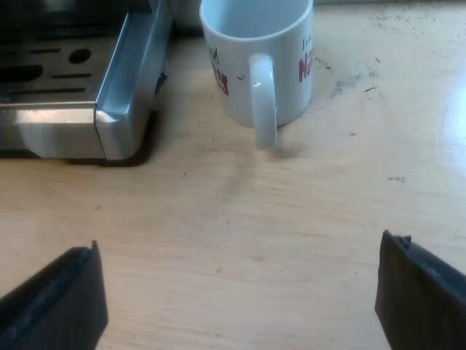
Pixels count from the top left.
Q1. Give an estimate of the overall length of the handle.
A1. 6.6cm

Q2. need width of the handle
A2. 1.6cm

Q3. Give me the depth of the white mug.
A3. 29.7cm

